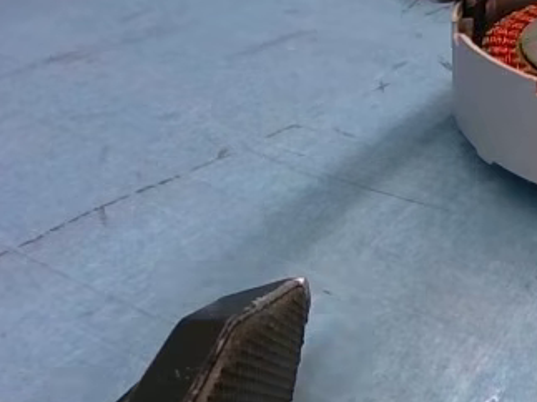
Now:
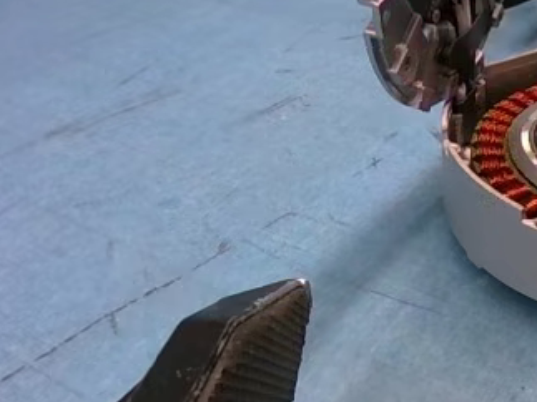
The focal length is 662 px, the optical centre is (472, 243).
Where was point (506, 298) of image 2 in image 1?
[518, 199]
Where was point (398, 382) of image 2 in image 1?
[403, 269]
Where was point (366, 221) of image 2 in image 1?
[372, 133]
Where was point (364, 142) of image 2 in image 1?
[372, 69]
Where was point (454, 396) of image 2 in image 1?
[464, 281]
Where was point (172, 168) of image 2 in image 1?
[172, 88]
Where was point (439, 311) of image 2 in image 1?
[448, 209]
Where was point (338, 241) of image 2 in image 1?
[342, 149]
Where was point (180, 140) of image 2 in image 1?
[182, 65]
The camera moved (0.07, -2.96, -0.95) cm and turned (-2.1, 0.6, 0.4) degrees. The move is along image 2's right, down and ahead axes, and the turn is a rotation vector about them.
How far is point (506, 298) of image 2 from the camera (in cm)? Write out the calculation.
Match in image 1: (518, 199)
Lens distortion: small
Corrected for the turn = (518, 199) rotated by (2.1, -0.6, -0.4) degrees = (511, 174)
Parallax in y = 174 - 298 = -124 px
Pixels from centre = 174 - 243 = -69 px
Depth = (focal length × move down - pixels from centre × move ahead) / parallax = (662 × (-2.96) - (-69) × (-0.95)) / (-124) = (-1959.52 - 65.55) / (-124) = -2025.07 / (-124) = 16.3 cm
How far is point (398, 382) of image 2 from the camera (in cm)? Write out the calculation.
Match in image 1: (403, 269)
Lens distortion: small
Corrected for the turn = (403, 269) rotated by (2.1, -0.6, -0.4) degrees = (396, 245)
Parallax in y = 245 - 382 = -137 px
Pixels from centre = 245 - 243 = 2 px
Depth = (focal length × move down - pixels from centre × move ahead) / parallax = (662 × (-2.96) - 2 × (-0.95)) / (-137) = (-1959.52 - (-1.9)) / (-137) = -1957.62 / (-137) = 14.3 cm
